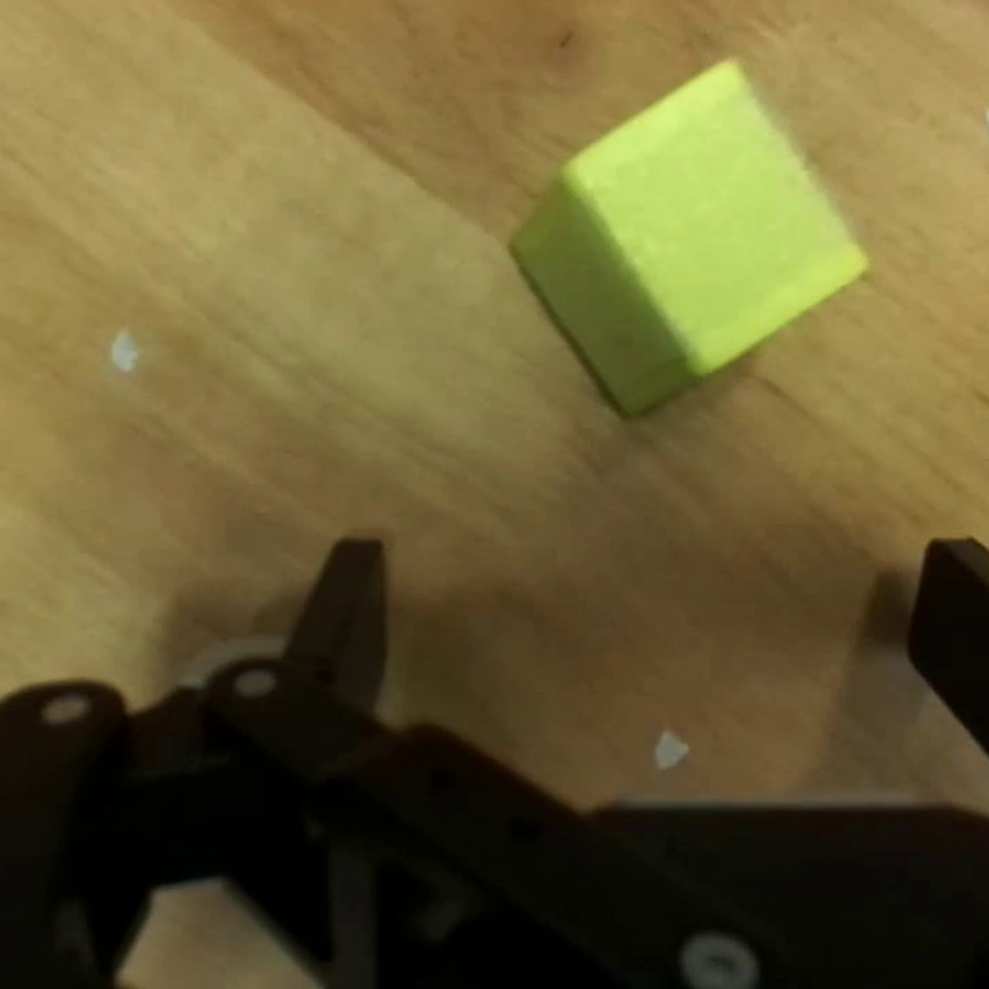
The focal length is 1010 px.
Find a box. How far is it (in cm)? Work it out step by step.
Position in the image: (695, 234)
Edges: (555, 323), (802, 159)
Apparent size = √((802 − 555)² + (323 − 159)²) = 296 px
Actual size ≈ 4.3 cm
Distance from the camera = focal length × actual size / apparent size = 1010 × 4.3 / 296 = 14.7 cm
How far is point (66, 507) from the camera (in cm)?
15.9
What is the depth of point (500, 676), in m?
0.16
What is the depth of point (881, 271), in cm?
16.8
